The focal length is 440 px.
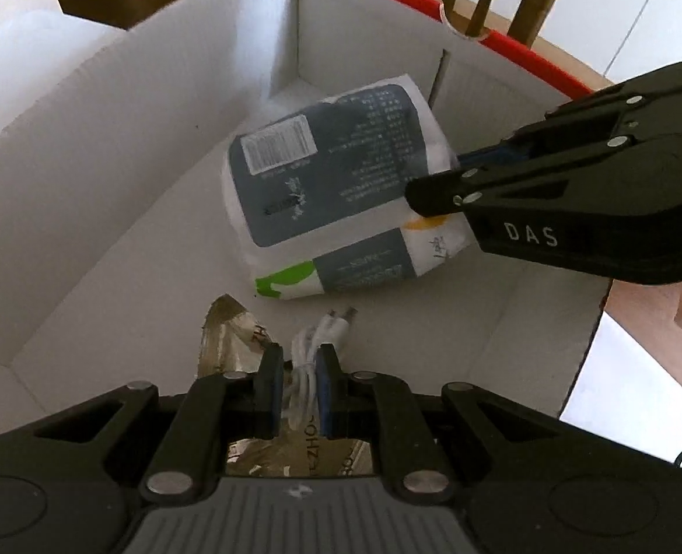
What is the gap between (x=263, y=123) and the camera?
0.27m

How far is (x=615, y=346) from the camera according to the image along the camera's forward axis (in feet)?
0.78

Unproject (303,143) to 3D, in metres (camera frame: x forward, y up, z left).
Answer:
(0.189, 0.060, 0.016)

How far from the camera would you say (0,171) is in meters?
0.13

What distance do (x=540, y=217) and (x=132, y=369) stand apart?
196 mm

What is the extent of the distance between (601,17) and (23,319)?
1851mm

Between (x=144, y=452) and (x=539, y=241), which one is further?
(x=539, y=241)

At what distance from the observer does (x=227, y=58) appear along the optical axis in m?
0.21

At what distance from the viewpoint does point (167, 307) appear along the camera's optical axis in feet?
0.72

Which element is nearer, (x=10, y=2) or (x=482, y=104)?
(x=482, y=104)

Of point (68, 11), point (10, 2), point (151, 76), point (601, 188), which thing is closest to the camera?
point (601, 188)

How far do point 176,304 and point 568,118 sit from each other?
20.8 cm

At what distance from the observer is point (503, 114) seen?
0.676ft

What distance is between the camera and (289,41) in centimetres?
25.0

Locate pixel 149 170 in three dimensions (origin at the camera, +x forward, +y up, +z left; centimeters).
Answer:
(22.1, 5.8, 10.5)

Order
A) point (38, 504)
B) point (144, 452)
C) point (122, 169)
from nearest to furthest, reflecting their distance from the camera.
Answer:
point (38, 504) → point (144, 452) → point (122, 169)

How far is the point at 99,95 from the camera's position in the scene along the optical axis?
0.16 meters

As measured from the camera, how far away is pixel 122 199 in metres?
0.21

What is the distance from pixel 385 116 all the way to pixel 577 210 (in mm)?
113

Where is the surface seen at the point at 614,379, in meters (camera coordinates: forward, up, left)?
(0.230, -0.066, -0.172)

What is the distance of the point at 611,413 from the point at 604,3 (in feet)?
5.42

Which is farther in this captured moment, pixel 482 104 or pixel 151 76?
pixel 482 104

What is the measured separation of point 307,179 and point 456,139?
0.343 ft
